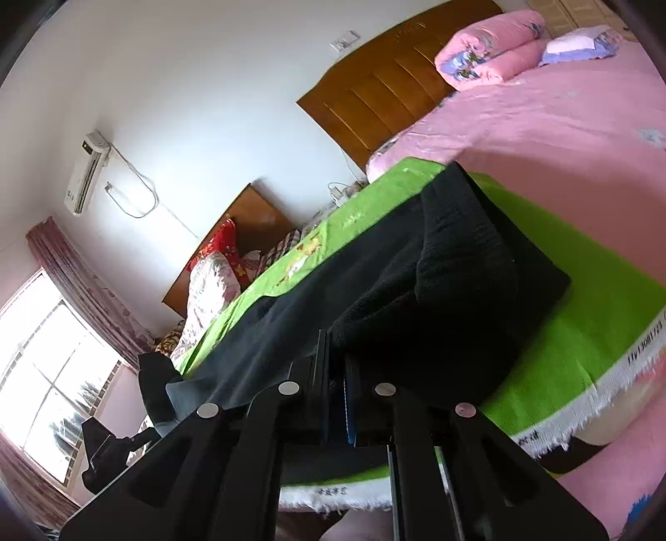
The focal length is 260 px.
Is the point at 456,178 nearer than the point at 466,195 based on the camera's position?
No

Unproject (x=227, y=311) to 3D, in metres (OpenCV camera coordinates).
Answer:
(-0.304, 0.099, 0.675)

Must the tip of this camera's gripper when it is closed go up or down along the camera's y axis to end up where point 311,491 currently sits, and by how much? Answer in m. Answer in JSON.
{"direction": "down", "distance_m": 0.111}

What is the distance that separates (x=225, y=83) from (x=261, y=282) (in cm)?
155.0

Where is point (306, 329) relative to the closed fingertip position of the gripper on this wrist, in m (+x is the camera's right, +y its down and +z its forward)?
(-0.028, 0.013, 0.105)

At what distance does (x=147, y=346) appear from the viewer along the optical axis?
81.71 inches

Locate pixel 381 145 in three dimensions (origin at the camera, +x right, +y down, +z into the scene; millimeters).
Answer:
(258, -743, 1318)

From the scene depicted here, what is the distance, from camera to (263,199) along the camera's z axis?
1658 mm

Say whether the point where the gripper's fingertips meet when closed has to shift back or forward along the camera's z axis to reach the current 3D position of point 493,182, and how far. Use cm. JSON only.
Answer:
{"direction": "forward", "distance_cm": 10.8}

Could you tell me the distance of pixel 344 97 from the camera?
4.034 feet

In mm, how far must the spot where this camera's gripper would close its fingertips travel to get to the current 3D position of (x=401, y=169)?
426

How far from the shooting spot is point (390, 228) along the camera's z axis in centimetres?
25.6

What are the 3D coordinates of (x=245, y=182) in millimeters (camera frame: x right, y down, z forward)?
(-623, -646, 1620)

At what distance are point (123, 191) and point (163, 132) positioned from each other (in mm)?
672

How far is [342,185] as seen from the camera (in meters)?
1.63

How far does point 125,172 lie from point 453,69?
2431 mm

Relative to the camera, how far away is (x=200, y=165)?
5.040 feet

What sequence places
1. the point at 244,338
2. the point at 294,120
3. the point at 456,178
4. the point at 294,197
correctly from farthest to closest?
the point at 294,197
the point at 294,120
the point at 244,338
the point at 456,178

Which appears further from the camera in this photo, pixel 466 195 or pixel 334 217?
pixel 334 217

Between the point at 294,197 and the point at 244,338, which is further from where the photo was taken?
the point at 294,197

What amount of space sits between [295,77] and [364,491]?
181.5cm

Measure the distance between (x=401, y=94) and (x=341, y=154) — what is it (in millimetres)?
559

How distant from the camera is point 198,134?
141.6cm

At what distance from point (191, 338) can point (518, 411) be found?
1894 mm

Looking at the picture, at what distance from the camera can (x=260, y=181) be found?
63.78 inches

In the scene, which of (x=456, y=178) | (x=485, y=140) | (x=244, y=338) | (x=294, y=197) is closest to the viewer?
(x=456, y=178)

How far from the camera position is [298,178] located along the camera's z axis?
1618 mm
